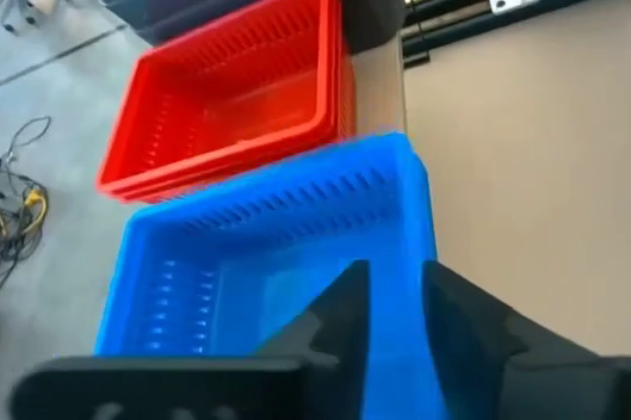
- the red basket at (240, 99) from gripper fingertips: 24 cm
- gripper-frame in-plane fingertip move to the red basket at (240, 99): 10 cm left; 3 cm up
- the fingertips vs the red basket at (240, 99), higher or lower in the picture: lower
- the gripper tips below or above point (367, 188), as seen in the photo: below
